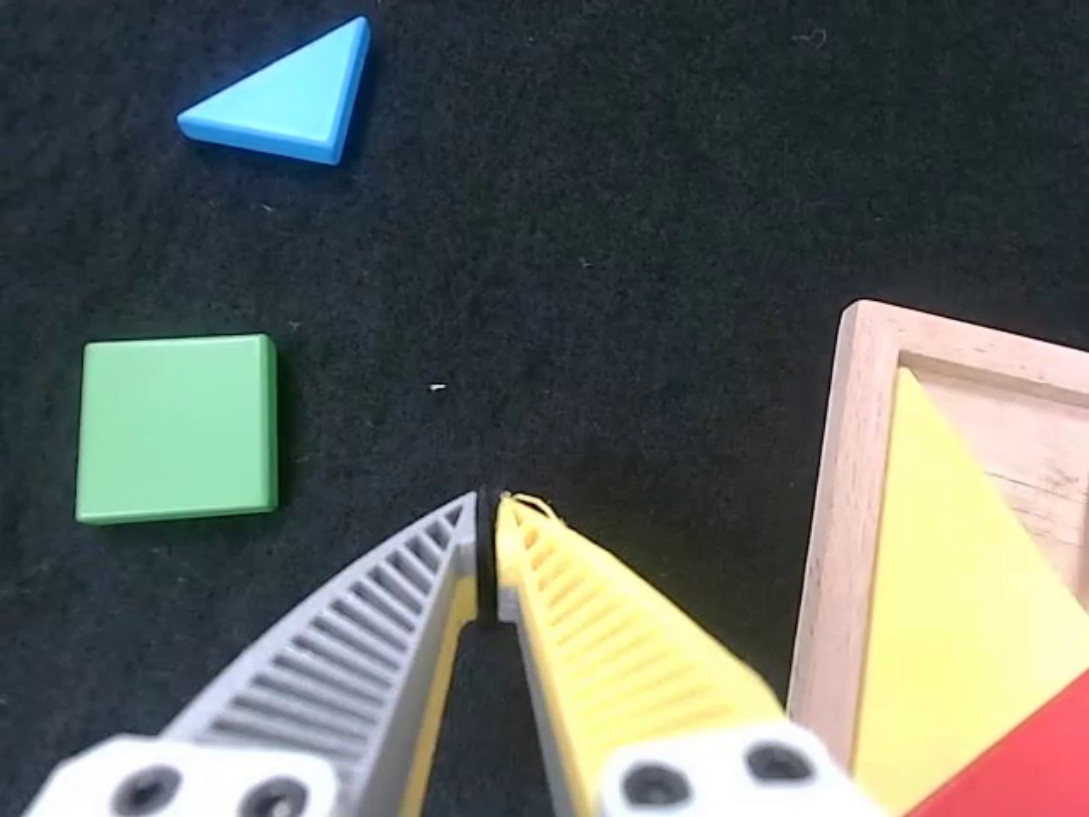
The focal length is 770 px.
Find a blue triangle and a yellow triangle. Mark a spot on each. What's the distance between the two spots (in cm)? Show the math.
Blue triangle: at (291, 101), depth ≈ 17.1 cm
Yellow triangle: at (953, 581), depth ≈ 15.9 cm
Gap in the image plane ≈ 17.3 cm
Depth gap = 17.1 − 15.9 = 1.2 cm
Total distance = √(gap in the image plane² + depth gap²) = √(17.3² + 1.2²) = 17.3 cm
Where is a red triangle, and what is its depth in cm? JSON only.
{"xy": [1021, 775], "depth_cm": 14.6}
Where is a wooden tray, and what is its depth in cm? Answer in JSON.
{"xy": [846, 513], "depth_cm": 16.3}
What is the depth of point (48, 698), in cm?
14.6
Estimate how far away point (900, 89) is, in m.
0.188
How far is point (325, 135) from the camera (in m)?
0.169
